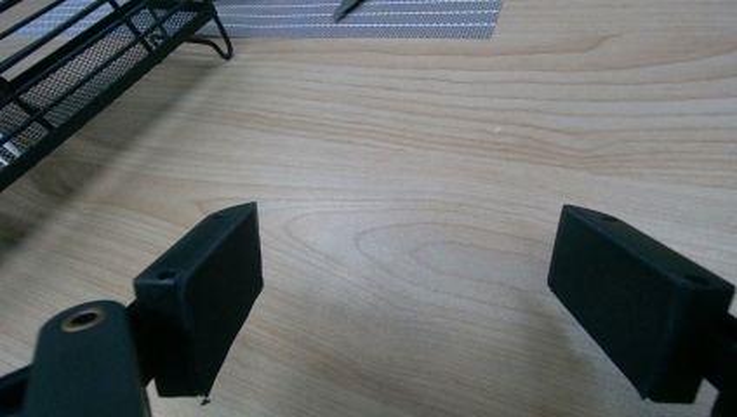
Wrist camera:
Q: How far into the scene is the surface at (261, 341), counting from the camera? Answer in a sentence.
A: The surface at (261, 341) lies at roughly 121 mm from the camera.
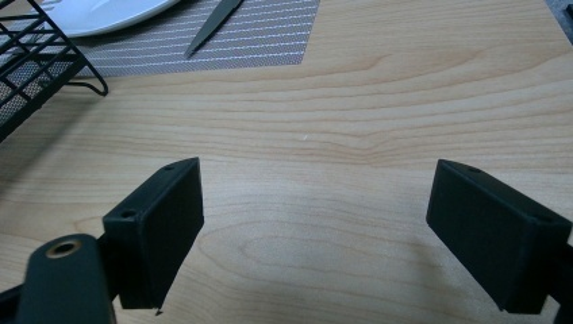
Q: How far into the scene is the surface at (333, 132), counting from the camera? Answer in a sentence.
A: The surface at (333, 132) lies at roughly 152 mm from the camera.
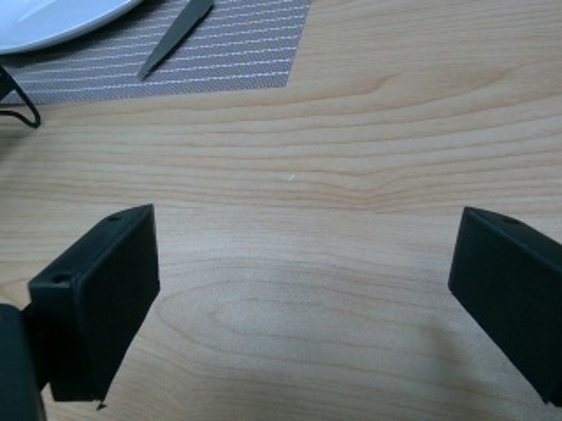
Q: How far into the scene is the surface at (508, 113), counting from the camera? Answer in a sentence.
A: The surface at (508, 113) lies at roughly 159 mm from the camera.
